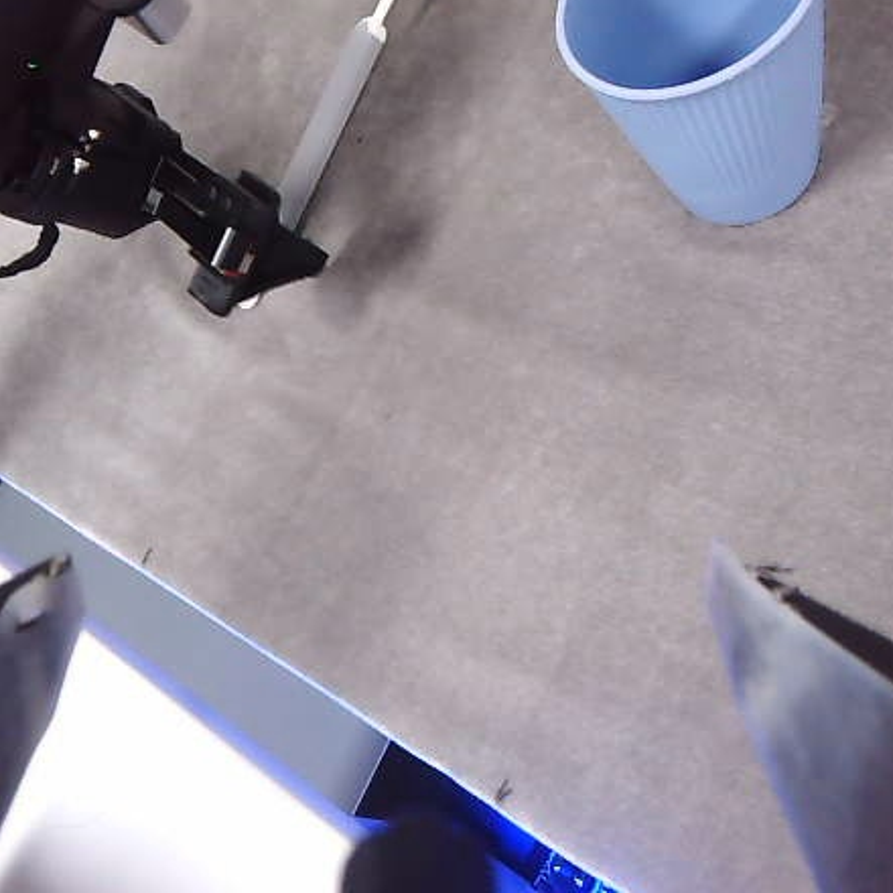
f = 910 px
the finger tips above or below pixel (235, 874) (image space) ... above
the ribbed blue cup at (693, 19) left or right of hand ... right
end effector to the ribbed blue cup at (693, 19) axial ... 27.1 centimeters
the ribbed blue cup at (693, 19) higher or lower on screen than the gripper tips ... higher
